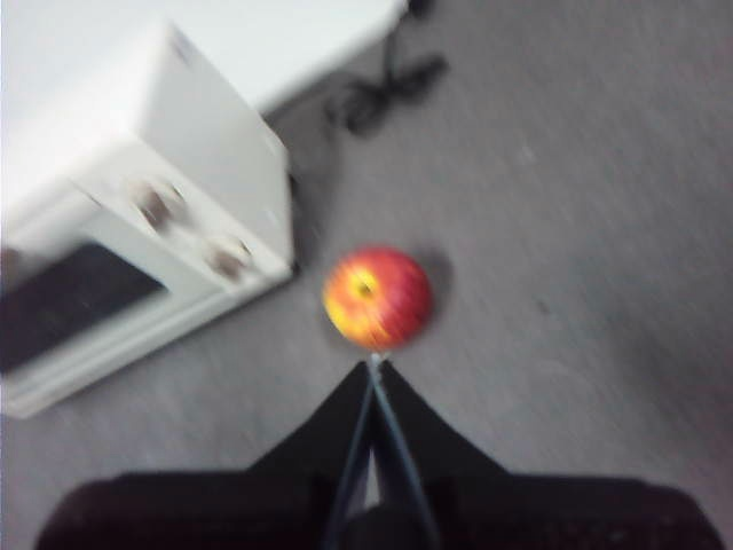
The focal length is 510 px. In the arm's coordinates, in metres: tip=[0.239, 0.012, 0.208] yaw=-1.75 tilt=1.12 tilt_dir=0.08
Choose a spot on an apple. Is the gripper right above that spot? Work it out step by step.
Apple: pixel (378, 297)
Spot straight below the gripper: (549, 541)
Offset right in the picture ≈ -0.072 m
Offset up in the picture ≈ 0.146 m
Picture right, in the arm's axes = (cos(yaw), sin(yaw)) = (cos(-1.75), sin(-1.75)) = (-0.178, -0.984)
Picture up, in the arm's axes = (-sin(yaw), cos(yaw)) = (0.984, -0.178)
Move = offset right · picture right + offset up · picture up = -0.072 · (-0.178, -0.984) + 0.146 · (0.984, -0.178) = (0.156, 0.045) m
Target = tip + move = (0.239, 0.012) + (0.156, 0.045) = (0.395, 0.057) m
Length of the move = √(0.156² + 0.045²) = 0.162 m
Lined up (within 0.02 m)? 0.162 ≥ 0.02, so no
